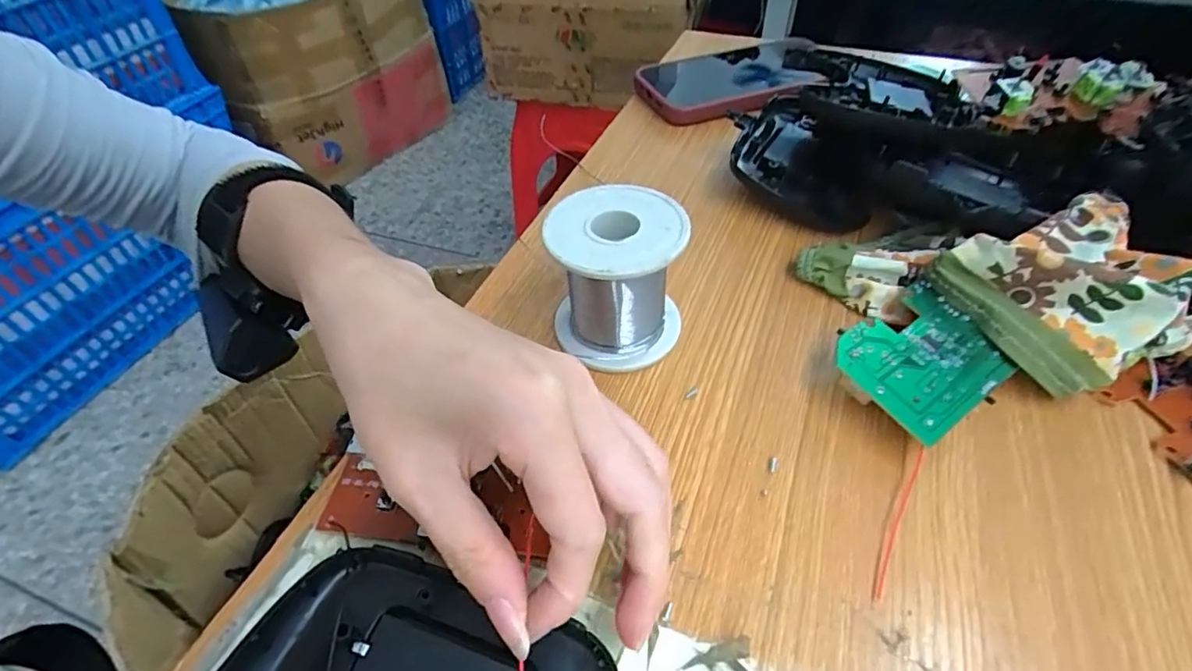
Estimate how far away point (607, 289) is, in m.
0.236
